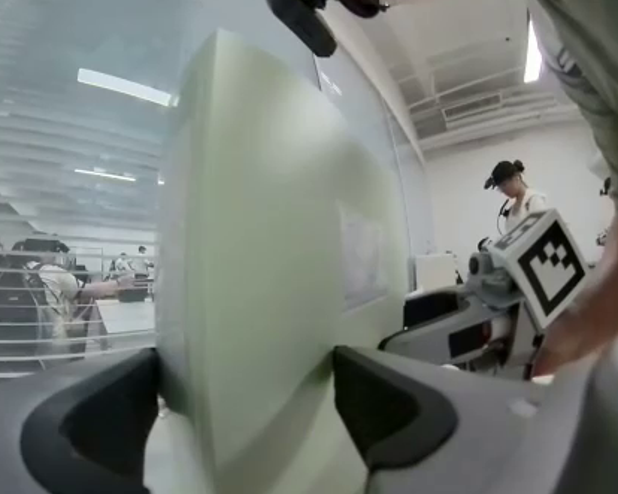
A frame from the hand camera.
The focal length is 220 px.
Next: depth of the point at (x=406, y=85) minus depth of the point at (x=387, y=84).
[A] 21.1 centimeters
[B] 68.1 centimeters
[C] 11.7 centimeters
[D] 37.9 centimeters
B
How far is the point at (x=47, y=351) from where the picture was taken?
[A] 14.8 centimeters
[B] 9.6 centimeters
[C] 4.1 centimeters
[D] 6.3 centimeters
A
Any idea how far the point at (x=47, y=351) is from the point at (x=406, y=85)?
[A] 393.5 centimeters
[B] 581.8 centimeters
A
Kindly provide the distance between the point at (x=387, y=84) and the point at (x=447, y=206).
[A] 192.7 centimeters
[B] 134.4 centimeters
A
